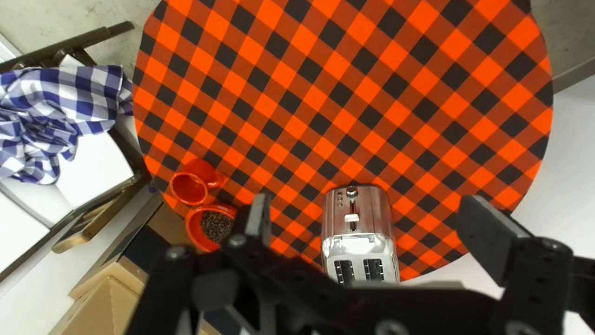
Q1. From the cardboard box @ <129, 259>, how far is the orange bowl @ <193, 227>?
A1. 397mm.

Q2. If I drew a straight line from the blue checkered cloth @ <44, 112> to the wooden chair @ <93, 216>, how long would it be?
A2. 382mm.

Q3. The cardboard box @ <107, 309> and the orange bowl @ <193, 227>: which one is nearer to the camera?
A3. The orange bowl.

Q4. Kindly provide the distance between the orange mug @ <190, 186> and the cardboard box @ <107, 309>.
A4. 589mm.

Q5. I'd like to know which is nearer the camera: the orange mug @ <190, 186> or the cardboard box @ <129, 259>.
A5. The orange mug.

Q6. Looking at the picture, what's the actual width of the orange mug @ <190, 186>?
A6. 114mm.

